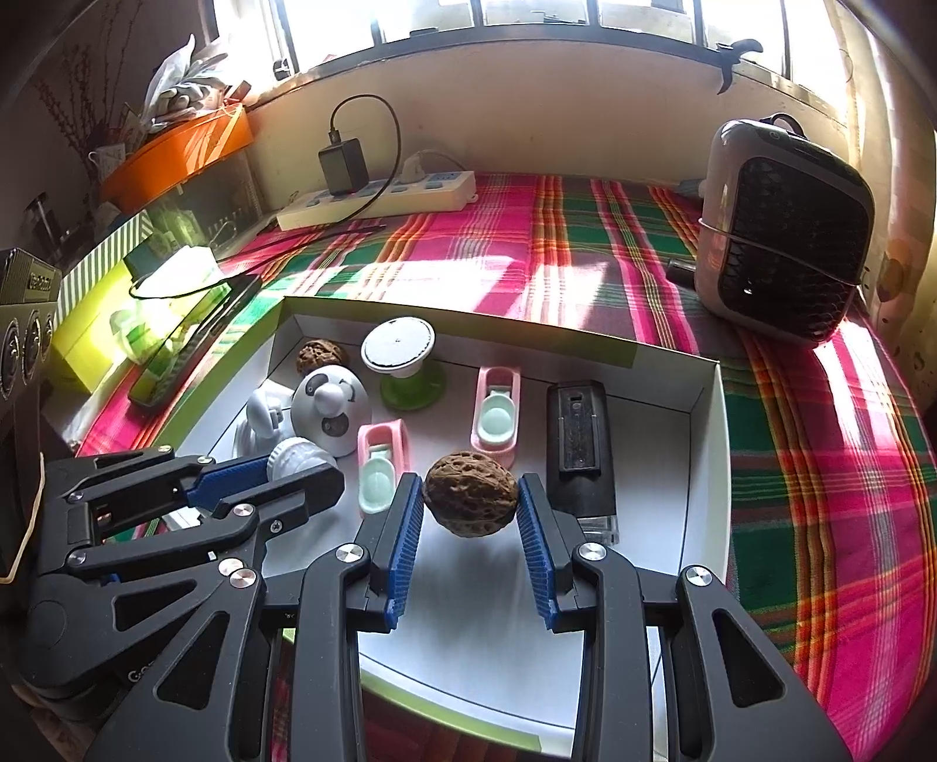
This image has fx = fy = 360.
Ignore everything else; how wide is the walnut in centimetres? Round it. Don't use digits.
three centimetres
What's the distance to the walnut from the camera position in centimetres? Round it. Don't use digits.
ten centimetres
